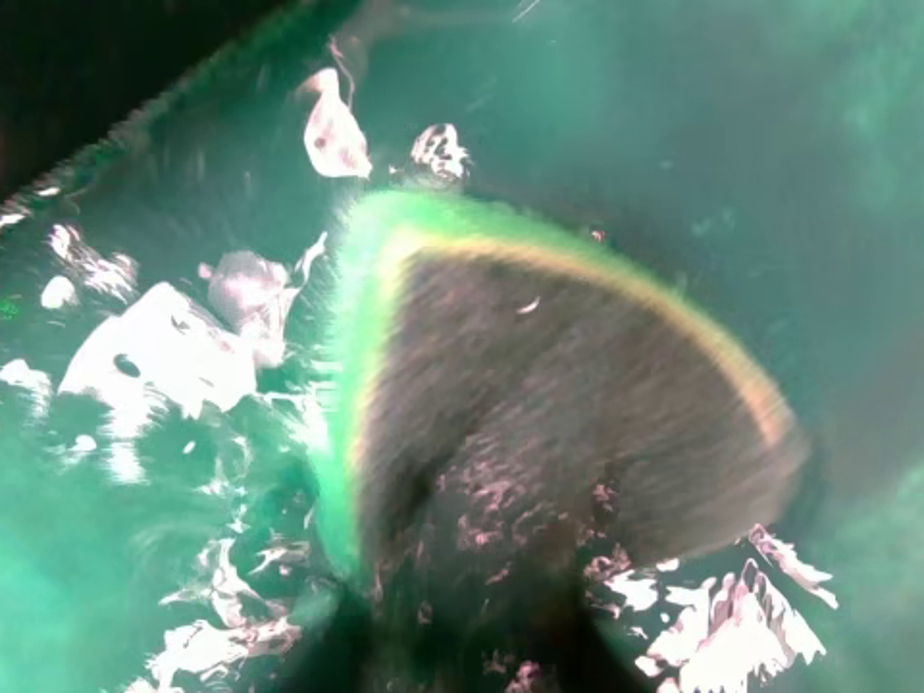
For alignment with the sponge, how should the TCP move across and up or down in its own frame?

right: 13 millimetres, then up: 28 millimetres

